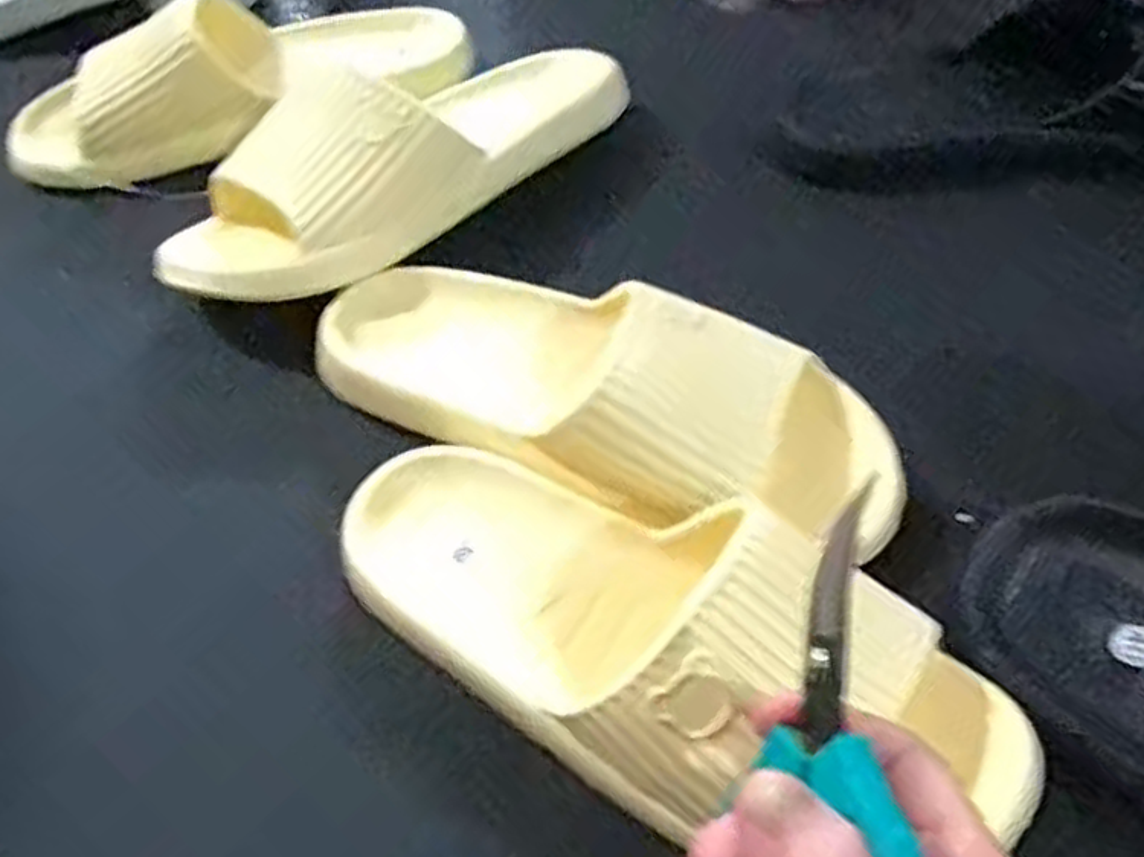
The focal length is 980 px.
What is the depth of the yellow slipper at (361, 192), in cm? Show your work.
Edge pixels: (189, 294), (569, 50)
Real size across the view ≈ 22.4 cm
Size in pixels = √((569 - 189)² + (294 - 50)²) = 452 px
Depth = focal length × real size / size in pixels = 980 × 22.4 / 452 = 48.6 cm
